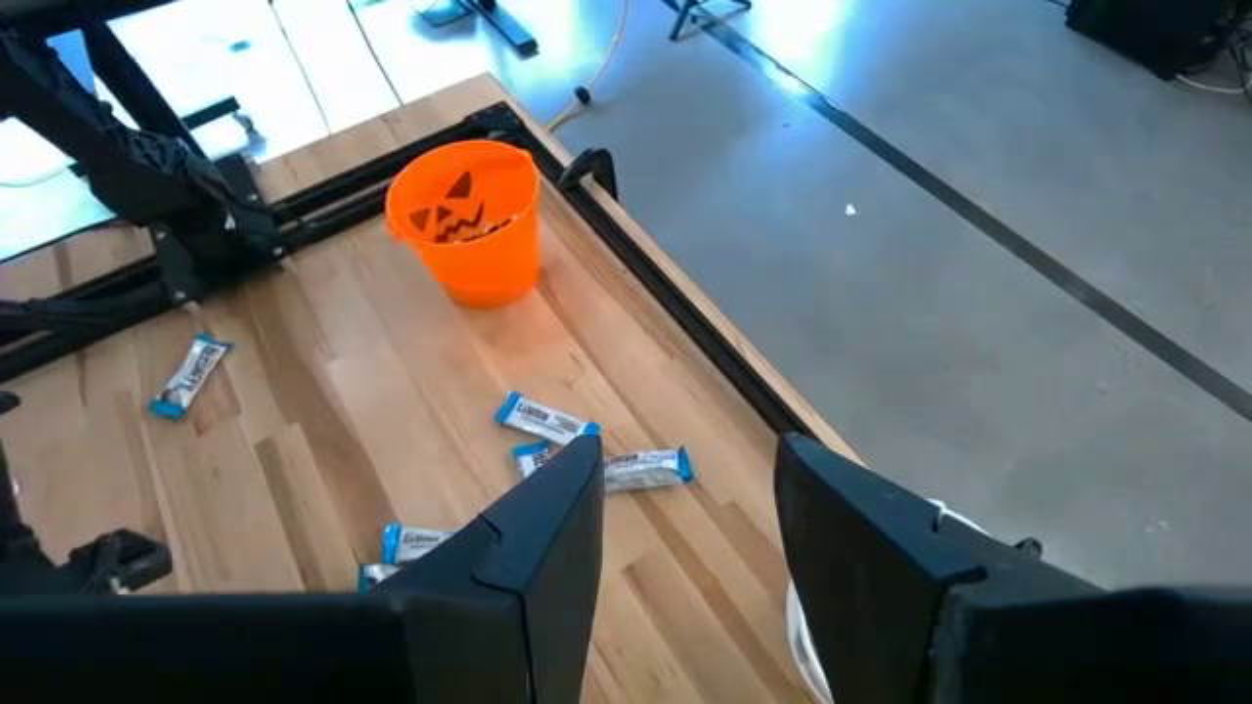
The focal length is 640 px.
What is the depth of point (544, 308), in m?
0.670
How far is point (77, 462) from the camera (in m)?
0.588
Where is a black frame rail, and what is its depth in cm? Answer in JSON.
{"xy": [128, 296], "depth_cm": 67.1}
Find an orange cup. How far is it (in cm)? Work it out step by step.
Pixel: (462, 194)
Endpoints: (462, 141), (462, 304)
Size in pixels = 304 - 141 = 163 px
Real size ≈ 16.8 cm
Depth = focal length * real size / size in pixels = 640 * 16.8 / 163 = 66.0 cm
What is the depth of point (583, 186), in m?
0.748
